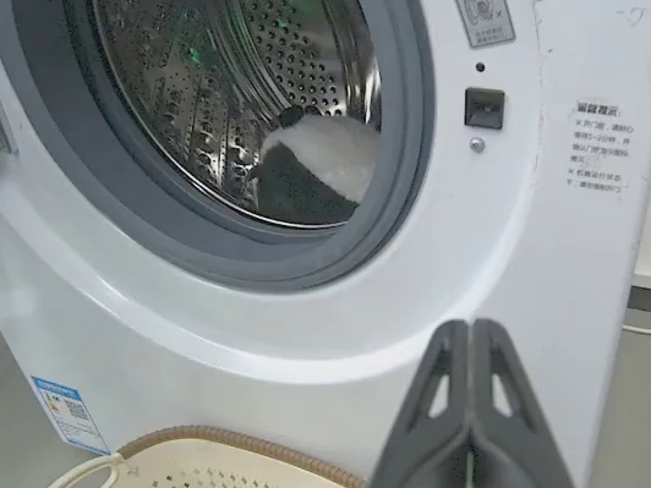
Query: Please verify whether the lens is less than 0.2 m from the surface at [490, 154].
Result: No
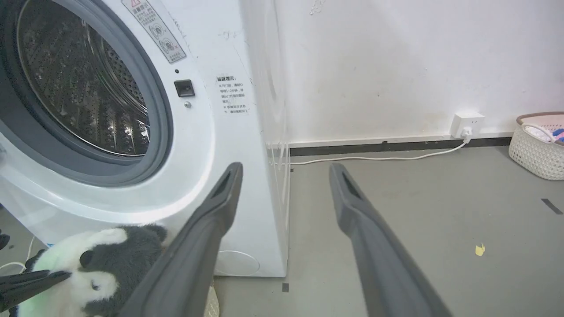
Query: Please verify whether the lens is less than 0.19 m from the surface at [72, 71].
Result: No
